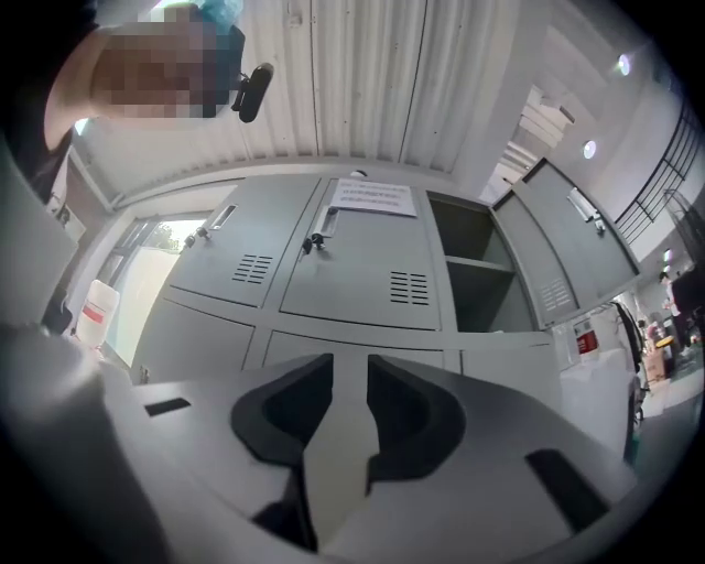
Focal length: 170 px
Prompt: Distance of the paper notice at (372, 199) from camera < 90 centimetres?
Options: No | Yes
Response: Yes

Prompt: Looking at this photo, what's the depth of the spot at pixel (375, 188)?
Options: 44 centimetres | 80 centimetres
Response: 44 centimetres

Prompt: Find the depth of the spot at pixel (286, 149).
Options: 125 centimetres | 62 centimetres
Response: 125 centimetres

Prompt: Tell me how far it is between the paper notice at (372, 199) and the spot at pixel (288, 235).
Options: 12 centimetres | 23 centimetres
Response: 23 centimetres

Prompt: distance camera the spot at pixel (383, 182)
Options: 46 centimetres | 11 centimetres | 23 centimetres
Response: 46 centimetres

